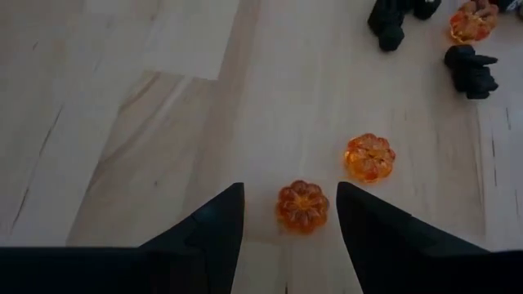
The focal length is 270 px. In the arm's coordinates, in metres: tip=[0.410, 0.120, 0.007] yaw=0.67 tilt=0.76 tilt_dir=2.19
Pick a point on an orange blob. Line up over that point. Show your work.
Orange blob: at (302, 207)
Going straight down, the gripper lands at: (285, 199)
Error right in the picture ≈ 0.008 m
Error up in the picture ≈ -0.003 m
Picture right, in the arm's axes = (cos(yaw), sin(yaw)) = (cos(0.67), sin(0.67)) = (0.784, 0.621)
Picture up, in the arm's axes = (-sin(yaw), cos(yaw)) = (-0.621, 0.784)
Move = error right × picture right + error up × picture up = 0.008 × (0.784, 0.621) + (-0.003) × (-0.621, 0.784) = (0.008, 0.003) m
Goal = tip + move = (0.410, 0.120) + (0.008, 0.003) = (0.418, 0.123) m
Length of the move = √(0.008² + 0.003²) = 0.009 m
Lined up before the move (within 0.02 m)? 0.009 < 0.02, so yes
